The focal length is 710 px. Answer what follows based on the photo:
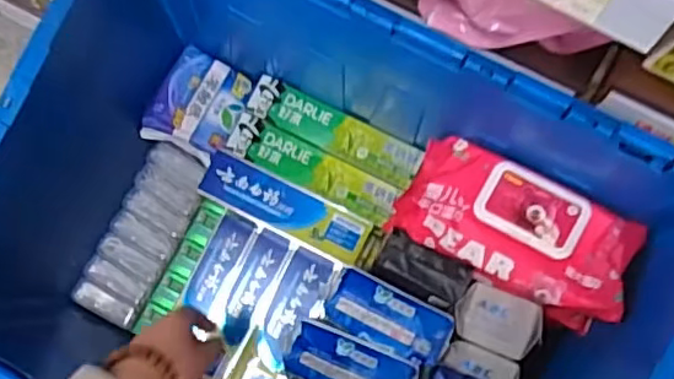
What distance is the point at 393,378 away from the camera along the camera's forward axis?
688mm

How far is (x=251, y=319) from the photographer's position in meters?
0.797

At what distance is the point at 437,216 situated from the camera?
0.663 meters

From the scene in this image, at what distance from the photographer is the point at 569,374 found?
70.4cm

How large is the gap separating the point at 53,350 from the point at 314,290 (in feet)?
1.055

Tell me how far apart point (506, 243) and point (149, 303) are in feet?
1.415

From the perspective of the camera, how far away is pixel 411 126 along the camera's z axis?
2.502 feet

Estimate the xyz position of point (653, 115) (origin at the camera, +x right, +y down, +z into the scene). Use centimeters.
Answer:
(26.3, -5.8, 62.1)

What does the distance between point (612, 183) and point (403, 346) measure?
9.74 inches

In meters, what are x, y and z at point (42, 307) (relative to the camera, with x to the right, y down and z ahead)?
(-0.349, 0.139, 0.809)

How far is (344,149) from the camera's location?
30.90 inches

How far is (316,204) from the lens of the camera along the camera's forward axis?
0.769 m

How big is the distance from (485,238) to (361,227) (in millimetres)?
152

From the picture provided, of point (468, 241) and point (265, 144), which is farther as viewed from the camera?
point (265, 144)

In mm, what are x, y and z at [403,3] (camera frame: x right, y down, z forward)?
(58, -165, 672)

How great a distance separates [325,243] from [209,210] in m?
0.166

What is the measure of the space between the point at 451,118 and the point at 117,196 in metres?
0.411

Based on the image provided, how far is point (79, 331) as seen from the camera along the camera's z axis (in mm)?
819

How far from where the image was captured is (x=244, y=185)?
0.775 m

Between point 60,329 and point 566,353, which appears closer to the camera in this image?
point 566,353
